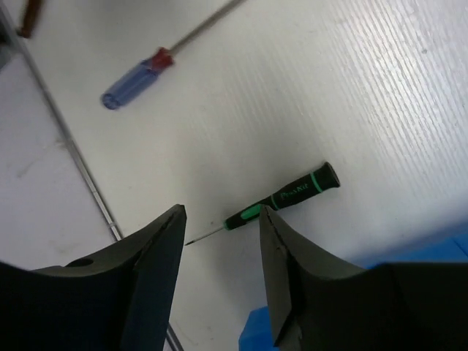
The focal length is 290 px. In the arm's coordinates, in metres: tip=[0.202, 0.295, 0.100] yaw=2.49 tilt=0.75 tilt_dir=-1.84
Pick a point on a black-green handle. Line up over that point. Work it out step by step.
Black-green handle: pixel (322, 179)
Where the gripper would land: (262, 180)
Error right in the image: about 0.047 m
Error up in the image: about 0.008 m
Image right, in the arm's axes = (cos(yaw), sin(yaw)) = (cos(2.49), sin(2.49)) = (-0.795, 0.606)
Image up, in the arm's axes = (-sin(yaw), cos(yaw)) = (-0.606, -0.795)
Move = error right * image right + error up * image up = 0.047 * (-0.795, 0.606) + 0.008 * (-0.606, -0.795) = (-0.042, 0.022) m
New position = tip + move = (0.202, 0.295) + (-0.042, 0.022) = (0.160, 0.317) m
Distance to move = sqrt((-0.042)^2 + 0.022^2) = 0.047 m
Lined up already (within 0.02 m)? 0.047 >= 0.02, so no
